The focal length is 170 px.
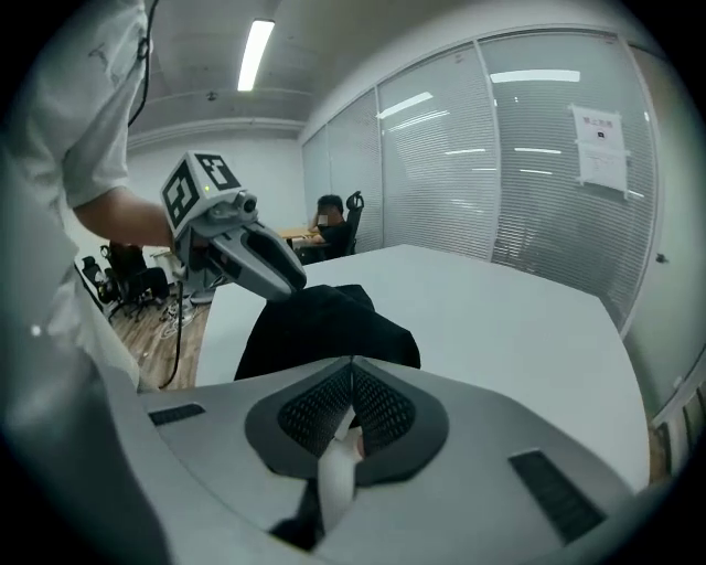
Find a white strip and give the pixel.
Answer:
(330, 473)

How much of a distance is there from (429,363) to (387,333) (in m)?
0.11

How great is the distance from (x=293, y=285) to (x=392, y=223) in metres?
1.61

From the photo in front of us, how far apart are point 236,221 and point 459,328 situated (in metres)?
0.40

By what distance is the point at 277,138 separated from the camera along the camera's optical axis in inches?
103.83

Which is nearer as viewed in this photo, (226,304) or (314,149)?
(226,304)

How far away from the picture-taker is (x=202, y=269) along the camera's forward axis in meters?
0.16

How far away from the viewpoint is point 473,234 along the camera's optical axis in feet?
3.40

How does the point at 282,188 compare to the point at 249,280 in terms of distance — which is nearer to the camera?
the point at 249,280

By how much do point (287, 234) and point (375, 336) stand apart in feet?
6.14

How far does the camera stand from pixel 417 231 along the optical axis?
1.43 metres

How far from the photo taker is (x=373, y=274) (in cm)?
56.4

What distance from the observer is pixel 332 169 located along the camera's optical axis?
2230 millimetres

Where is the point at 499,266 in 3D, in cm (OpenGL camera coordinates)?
(62.7, 4.9, -58.7)

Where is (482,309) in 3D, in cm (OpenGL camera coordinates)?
(30.1, -7.4, -33.1)

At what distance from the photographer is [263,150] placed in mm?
2582

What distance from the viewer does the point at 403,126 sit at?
1182 millimetres

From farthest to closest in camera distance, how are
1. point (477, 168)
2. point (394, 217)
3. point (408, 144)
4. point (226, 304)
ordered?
1. point (394, 217)
2. point (408, 144)
3. point (477, 168)
4. point (226, 304)
